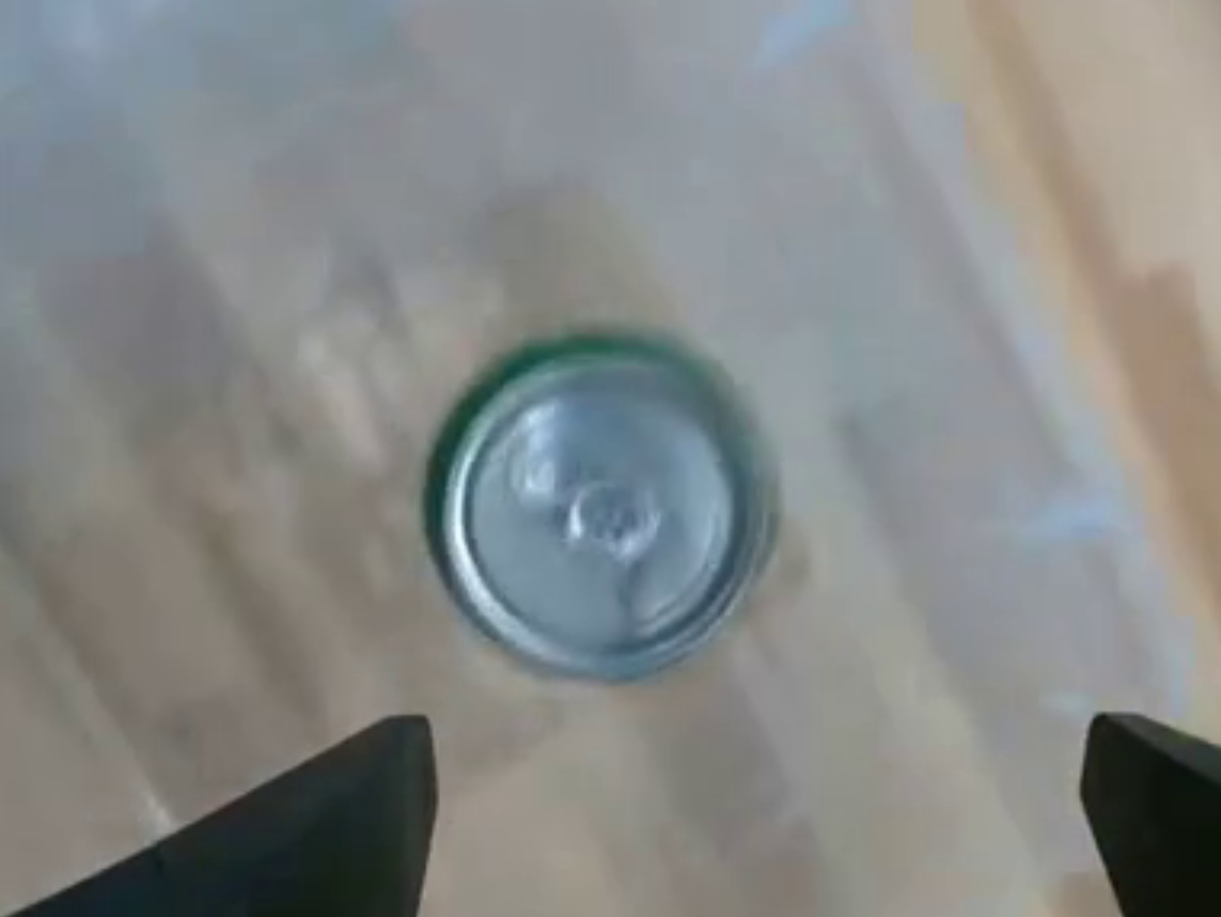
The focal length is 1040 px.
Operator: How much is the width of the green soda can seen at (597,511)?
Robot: ~5.8 centimetres
